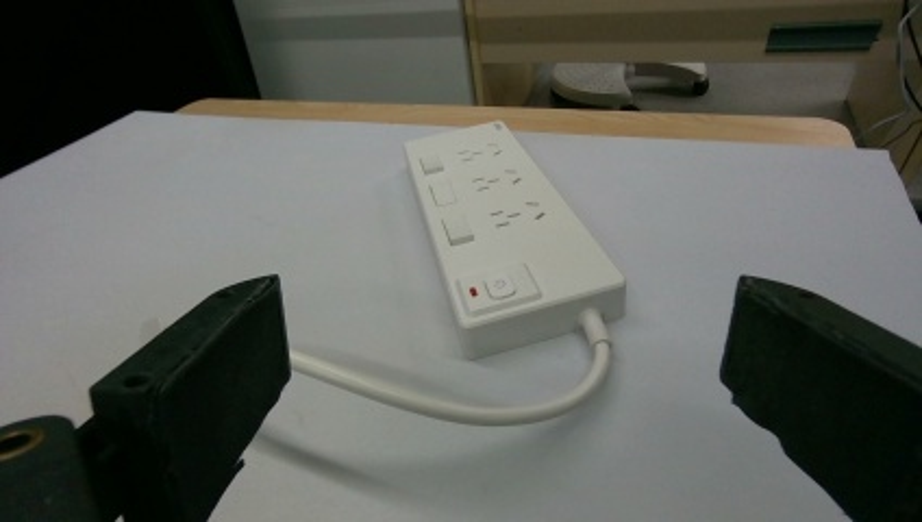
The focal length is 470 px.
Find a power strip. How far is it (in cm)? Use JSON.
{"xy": [529, 270], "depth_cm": 24.7}
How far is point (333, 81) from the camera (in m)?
1.756
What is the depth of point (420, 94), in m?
1.653
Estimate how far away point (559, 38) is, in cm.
138.8
